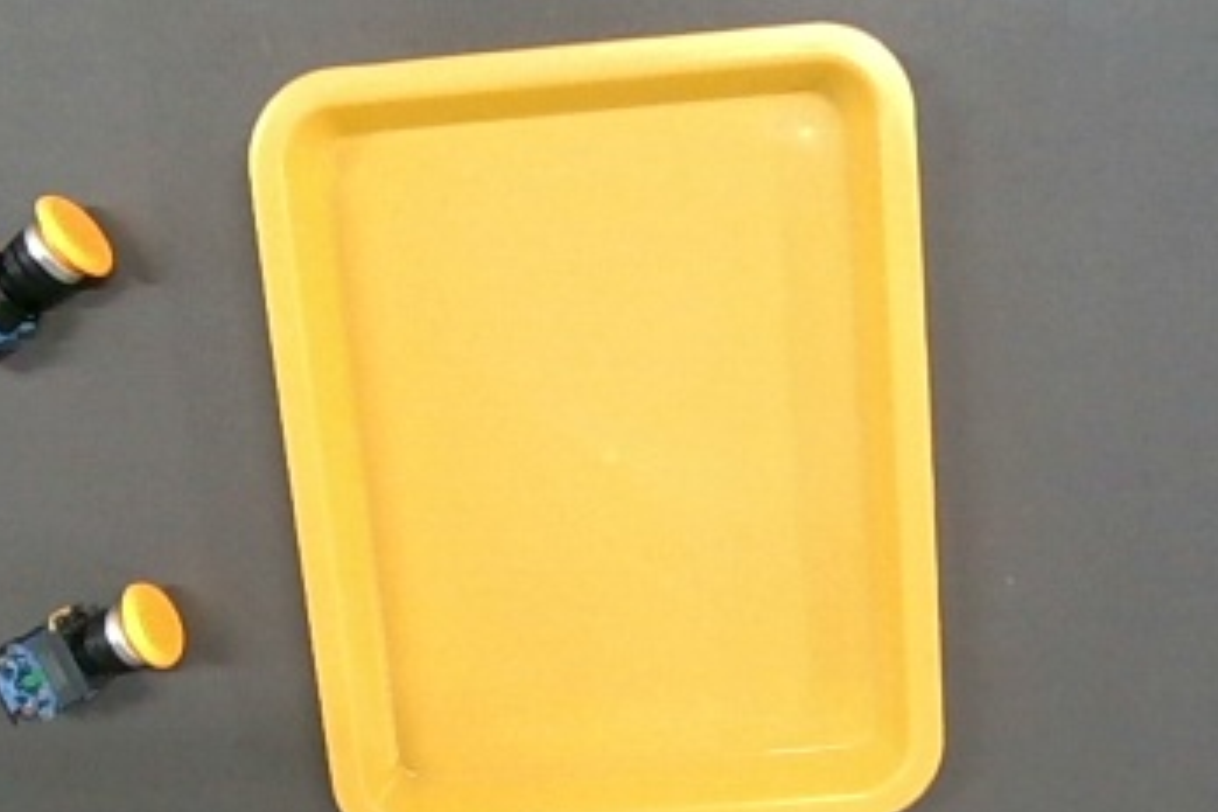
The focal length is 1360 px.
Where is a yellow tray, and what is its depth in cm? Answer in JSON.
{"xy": [593, 292], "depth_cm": 57.4}
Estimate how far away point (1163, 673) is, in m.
0.600
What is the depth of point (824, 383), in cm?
57.8
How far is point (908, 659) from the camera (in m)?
0.579
